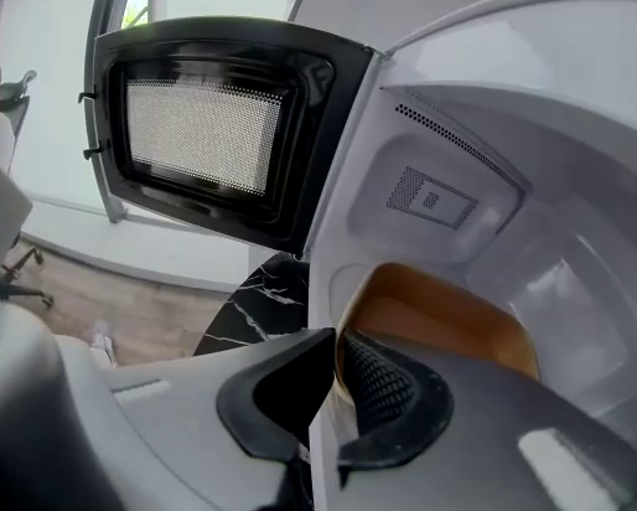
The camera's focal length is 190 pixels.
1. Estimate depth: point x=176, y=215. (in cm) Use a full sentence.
The camera sees point x=176, y=215 at a depth of 22.8 centimetres.
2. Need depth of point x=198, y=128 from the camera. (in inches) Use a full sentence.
Looking through the camera, point x=198, y=128 is about 6.3 inches away.
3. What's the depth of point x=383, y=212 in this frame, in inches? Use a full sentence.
Point x=383, y=212 is at a depth of 8.6 inches.
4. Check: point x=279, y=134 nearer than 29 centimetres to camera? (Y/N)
Y.
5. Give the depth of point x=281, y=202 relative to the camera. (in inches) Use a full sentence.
Relative to the camera, point x=281, y=202 sits at a depth of 7.9 inches.
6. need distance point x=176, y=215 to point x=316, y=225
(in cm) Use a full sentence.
The estimated distance from point x=316, y=225 to point x=176, y=215 is 19.7 centimetres.
